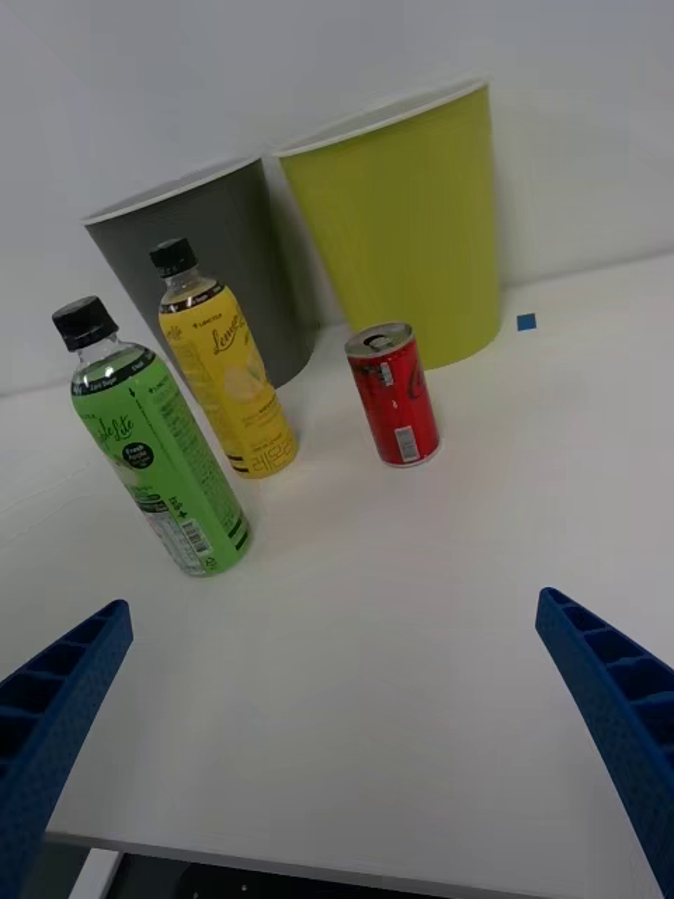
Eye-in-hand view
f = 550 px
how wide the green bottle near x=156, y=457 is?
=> 2.3 in
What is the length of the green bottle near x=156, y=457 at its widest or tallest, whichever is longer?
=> 8.2 in
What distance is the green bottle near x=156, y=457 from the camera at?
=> 13.8 in
